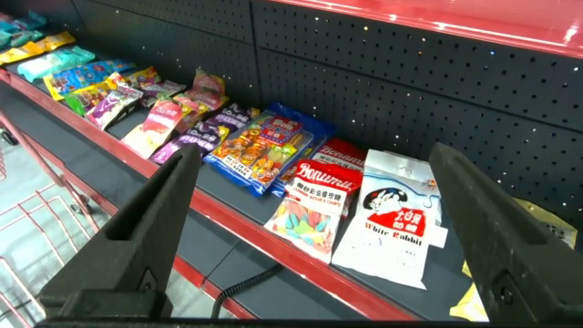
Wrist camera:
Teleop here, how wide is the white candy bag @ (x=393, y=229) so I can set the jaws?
about 14.4 centimetres

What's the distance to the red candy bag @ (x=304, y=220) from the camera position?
about 51.3 centimetres

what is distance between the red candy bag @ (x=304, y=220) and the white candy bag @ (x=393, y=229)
about 14.5 centimetres

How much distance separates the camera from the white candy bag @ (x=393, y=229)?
about 47.8 centimetres

